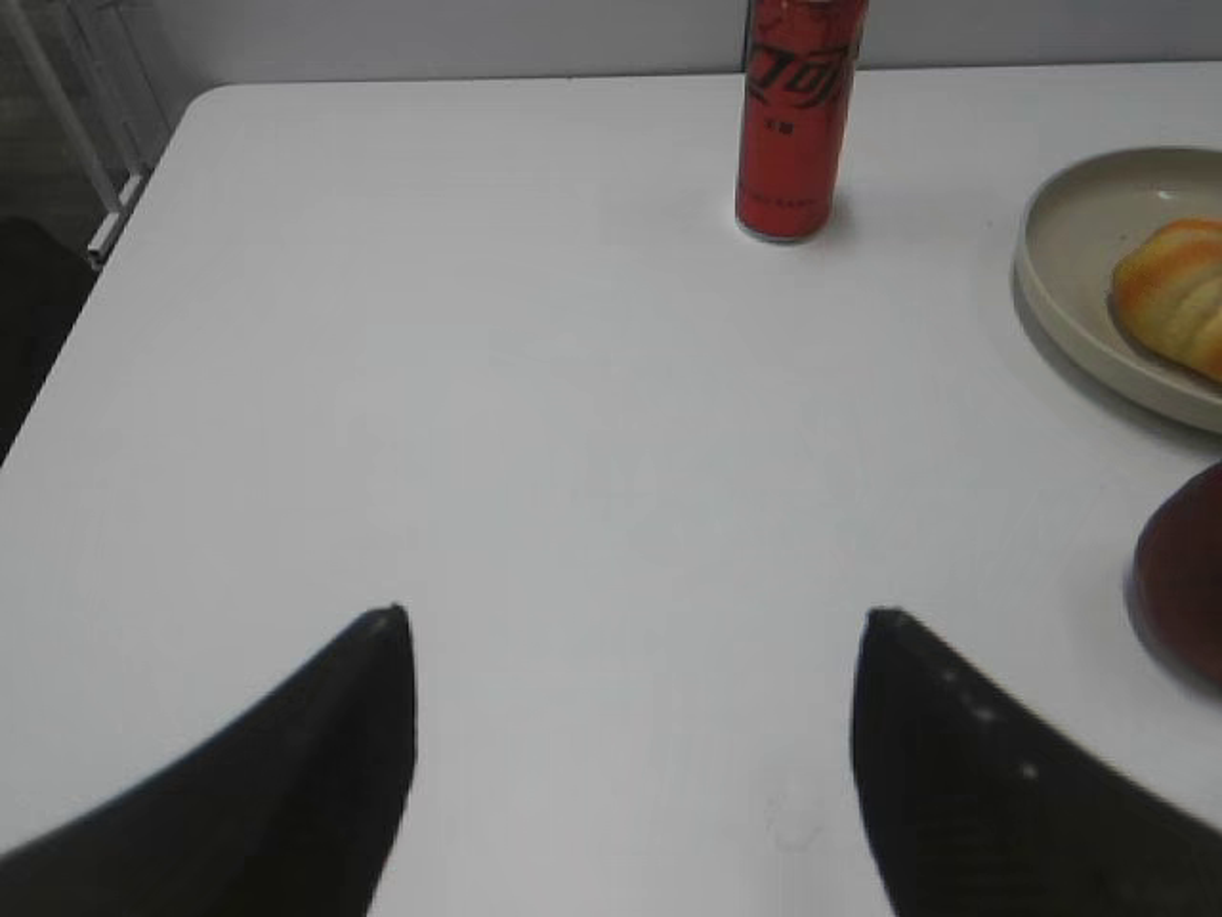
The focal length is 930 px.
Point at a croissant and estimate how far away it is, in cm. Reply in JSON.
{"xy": [1179, 291], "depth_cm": 44.6}
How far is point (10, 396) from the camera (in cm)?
51.0
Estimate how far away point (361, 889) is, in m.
0.102
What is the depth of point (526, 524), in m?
0.425
